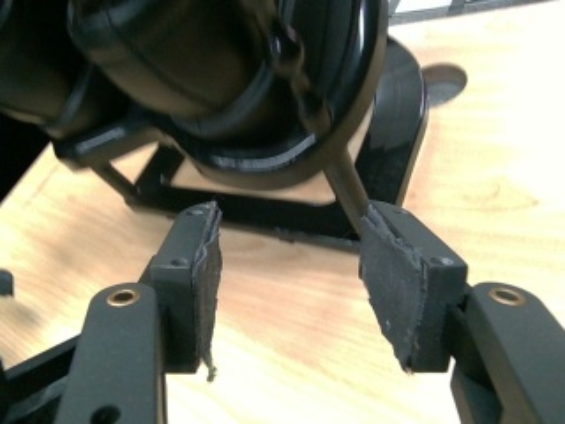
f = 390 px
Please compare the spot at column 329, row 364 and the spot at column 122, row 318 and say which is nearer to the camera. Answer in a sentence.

Of the two, the spot at column 329, row 364 and the spot at column 122, row 318, the one nearest the camera is the spot at column 122, row 318.

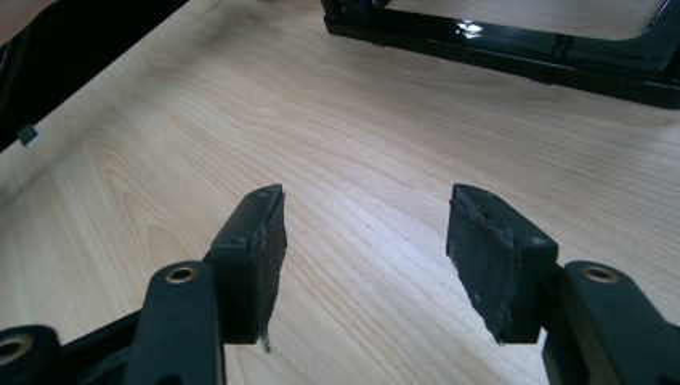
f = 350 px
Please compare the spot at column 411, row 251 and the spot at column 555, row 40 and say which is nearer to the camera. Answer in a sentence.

Of the two, the spot at column 411, row 251 and the spot at column 555, row 40, the one nearest the camera is the spot at column 411, row 251.

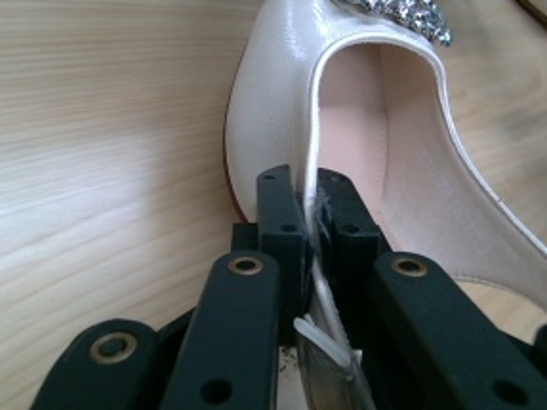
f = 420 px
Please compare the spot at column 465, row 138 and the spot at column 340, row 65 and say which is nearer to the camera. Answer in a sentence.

Of the two, the spot at column 465, row 138 and the spot at column 340, row 65, the one nearest the camera is the spot at column 340, row 65.

